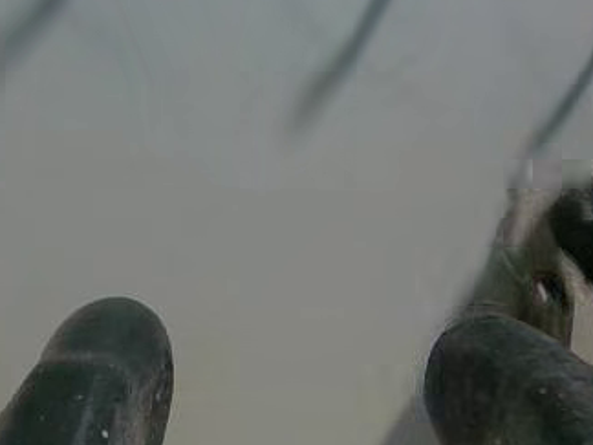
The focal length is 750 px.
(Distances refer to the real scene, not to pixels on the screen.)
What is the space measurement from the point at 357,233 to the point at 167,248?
0.044 m

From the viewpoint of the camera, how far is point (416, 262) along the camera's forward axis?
0.182 metres

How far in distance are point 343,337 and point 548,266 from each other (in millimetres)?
59

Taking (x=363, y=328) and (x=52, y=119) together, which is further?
(x=363, y=328)

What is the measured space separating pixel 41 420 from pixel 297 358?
0.118m

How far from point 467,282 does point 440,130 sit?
0.136 ft

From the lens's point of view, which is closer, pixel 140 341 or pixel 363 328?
pixel 140 341

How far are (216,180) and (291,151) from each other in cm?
1.7

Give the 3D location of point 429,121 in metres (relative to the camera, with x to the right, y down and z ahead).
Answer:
(0.029, -0.022, 0.170)

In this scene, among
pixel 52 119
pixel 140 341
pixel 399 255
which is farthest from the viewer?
pixel 399 255

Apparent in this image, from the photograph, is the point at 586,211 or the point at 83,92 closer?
the point at 83,92

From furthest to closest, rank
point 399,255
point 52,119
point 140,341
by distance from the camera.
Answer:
point 399,255, point 52,119, point 140,341

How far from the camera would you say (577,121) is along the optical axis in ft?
0.606

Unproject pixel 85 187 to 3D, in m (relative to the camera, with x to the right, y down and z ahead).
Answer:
(-0.043, -0.007, 0.149)

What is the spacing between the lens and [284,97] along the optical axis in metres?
0.157

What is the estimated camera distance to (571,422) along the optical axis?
2.77 inches

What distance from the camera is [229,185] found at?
0.522 feet

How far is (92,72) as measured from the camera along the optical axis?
14.3 cm

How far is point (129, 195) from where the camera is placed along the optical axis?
6.00 inches

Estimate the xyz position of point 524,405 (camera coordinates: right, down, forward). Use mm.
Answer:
(23, 19, 77)

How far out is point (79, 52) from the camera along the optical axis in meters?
0.141

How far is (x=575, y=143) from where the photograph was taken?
18.7cm
